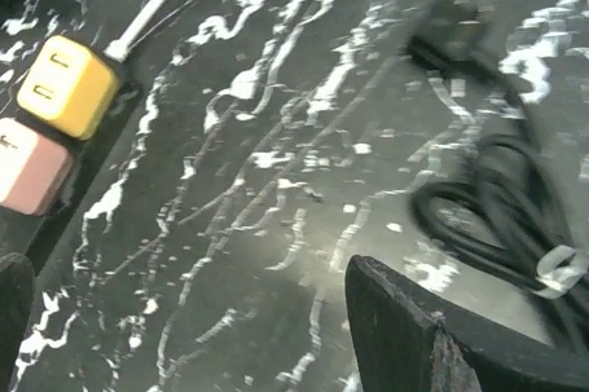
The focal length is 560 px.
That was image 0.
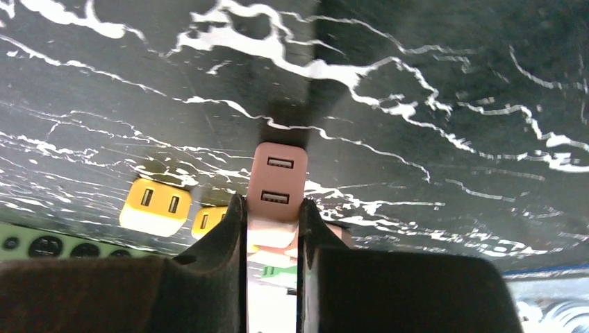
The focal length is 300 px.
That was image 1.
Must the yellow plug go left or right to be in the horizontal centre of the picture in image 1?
right
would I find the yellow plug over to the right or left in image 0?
left
